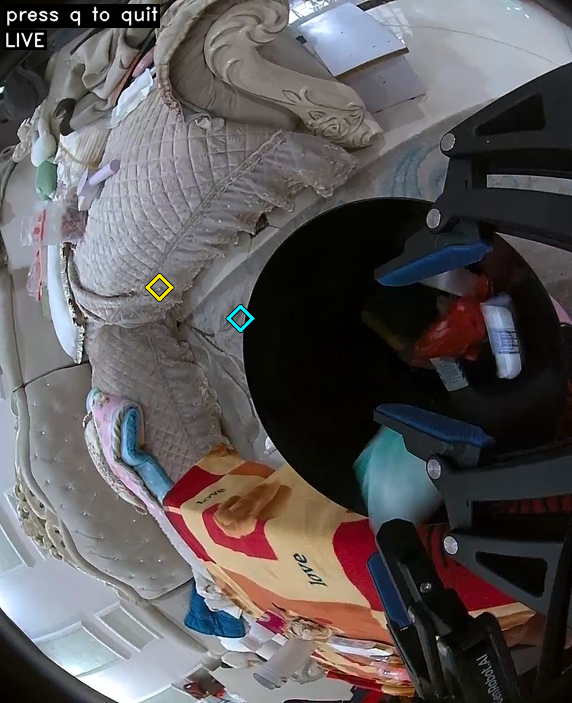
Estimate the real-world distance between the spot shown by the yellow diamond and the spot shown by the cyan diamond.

12.0 inches

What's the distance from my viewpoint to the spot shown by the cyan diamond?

34.1 inches

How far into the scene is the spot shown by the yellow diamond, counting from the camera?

30.7 inches

